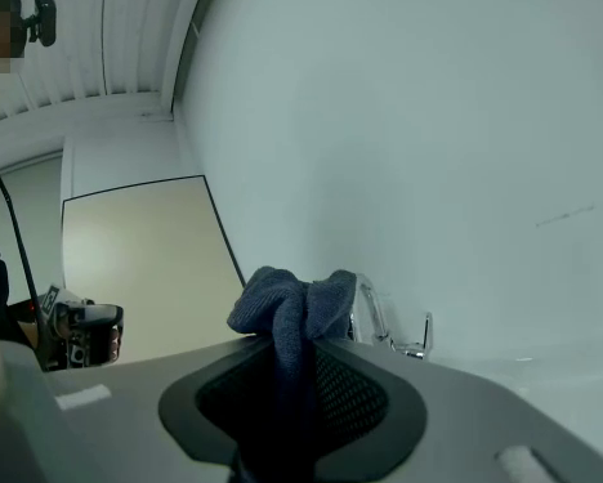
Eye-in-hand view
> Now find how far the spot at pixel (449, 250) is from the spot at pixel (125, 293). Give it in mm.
Around 1231mm.
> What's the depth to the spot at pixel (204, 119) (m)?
Around 1.039m.
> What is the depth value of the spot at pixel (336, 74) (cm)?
Around 35.0cm.
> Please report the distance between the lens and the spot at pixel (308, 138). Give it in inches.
Around 18.3in.
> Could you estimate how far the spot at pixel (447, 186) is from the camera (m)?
Around 0.264m.
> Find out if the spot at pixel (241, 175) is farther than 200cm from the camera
Nope.
